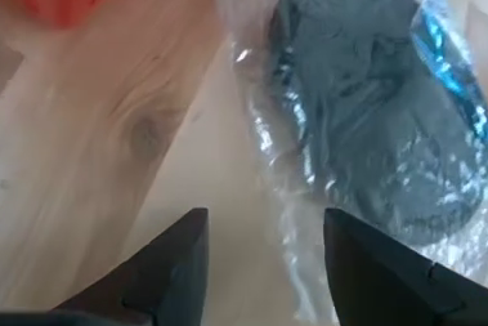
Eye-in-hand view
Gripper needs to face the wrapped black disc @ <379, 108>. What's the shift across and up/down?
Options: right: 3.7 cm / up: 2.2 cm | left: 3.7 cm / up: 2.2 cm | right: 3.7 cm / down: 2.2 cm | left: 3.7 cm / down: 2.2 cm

right: 3.7 cm / up: 2.2 cm

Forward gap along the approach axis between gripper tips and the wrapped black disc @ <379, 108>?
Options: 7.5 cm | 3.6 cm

3.6 cm

